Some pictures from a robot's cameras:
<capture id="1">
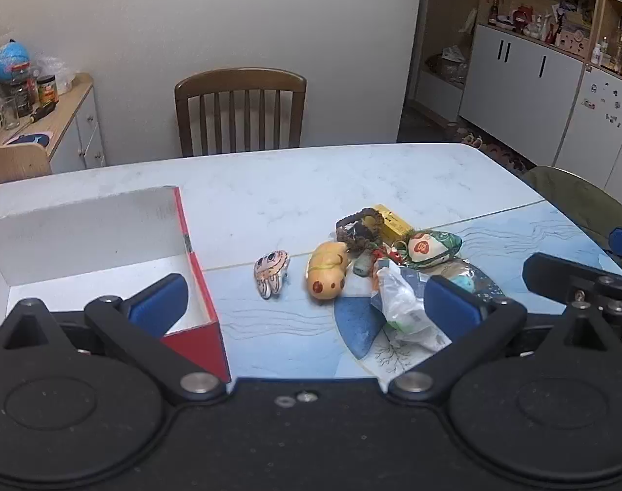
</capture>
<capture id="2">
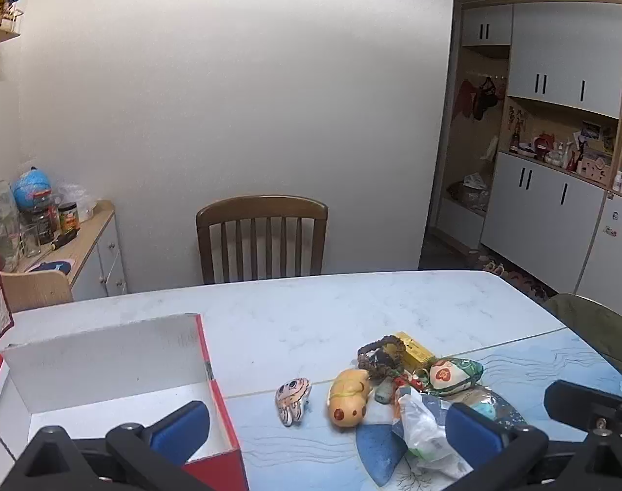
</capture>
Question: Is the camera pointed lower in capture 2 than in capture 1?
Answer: no

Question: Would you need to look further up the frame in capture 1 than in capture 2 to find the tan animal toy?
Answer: yes

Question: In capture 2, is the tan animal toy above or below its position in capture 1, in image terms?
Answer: below

